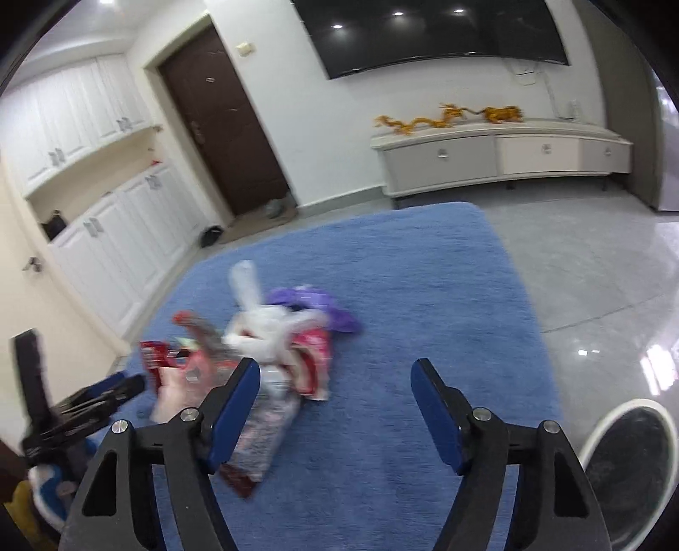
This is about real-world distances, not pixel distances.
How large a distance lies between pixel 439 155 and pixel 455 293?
1126 mm

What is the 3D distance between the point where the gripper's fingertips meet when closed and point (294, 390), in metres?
0.077

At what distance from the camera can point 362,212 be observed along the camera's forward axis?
1.469 meters

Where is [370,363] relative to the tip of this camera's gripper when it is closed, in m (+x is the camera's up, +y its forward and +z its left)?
(-0.020, 0.076, -0.027)

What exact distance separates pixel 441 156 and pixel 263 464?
51.70 inches

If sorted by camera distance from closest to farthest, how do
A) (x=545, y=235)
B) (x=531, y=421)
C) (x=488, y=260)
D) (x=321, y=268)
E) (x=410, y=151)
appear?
(x=531, y=421) → (x=488, y=260) → (x=321, y=268) → (x=545, y=235) → (x=410, y=151)

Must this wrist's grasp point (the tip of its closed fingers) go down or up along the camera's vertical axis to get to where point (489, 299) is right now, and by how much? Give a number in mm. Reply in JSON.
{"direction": "up", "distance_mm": 32}

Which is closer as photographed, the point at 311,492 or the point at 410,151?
the point at 311,492

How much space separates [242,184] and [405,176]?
1.622 metres

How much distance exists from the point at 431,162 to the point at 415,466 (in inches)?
50.17

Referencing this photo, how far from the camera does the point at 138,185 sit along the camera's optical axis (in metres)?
1.460

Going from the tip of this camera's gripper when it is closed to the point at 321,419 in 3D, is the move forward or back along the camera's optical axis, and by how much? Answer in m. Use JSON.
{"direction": "forward", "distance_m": 0.054}

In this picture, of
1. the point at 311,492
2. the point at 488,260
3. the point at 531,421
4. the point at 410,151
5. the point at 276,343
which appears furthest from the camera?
the point at 410,151

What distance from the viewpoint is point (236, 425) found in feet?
0.262

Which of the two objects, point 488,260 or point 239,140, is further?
point 239,140

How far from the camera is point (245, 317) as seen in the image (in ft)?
0.715

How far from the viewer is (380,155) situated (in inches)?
43.02

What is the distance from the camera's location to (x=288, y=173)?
1.516 metres

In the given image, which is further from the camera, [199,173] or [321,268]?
[199,173]

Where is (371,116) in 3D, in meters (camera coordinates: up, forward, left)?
(0.984, 1.189, -0.201)

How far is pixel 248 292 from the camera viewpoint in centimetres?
22.0

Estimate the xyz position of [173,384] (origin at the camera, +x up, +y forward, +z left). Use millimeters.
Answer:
(-61, 145, 110)

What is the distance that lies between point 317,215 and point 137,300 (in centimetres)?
140.1

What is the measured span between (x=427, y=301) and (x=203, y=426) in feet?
0.688

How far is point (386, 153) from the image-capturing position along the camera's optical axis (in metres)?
1.081

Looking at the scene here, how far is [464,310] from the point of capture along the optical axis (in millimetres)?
208

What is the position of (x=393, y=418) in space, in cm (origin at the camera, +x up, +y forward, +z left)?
(-8.7, 16.5, -4.1)
